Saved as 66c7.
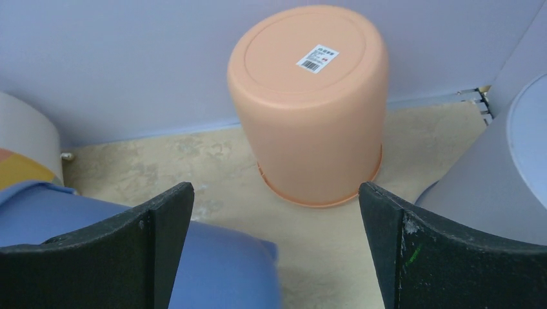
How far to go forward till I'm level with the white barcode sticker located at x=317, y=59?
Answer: Approx. 21.6 cm.
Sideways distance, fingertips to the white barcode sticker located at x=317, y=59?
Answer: 4.8 cm right.
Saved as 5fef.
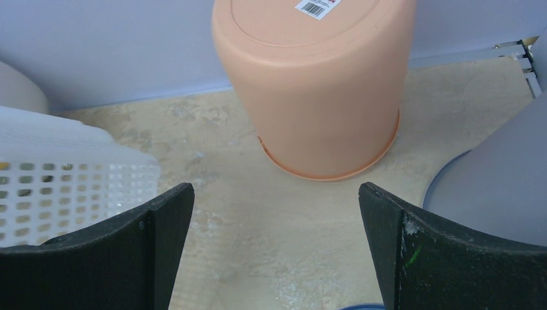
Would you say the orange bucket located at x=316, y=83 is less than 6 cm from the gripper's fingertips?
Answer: No.
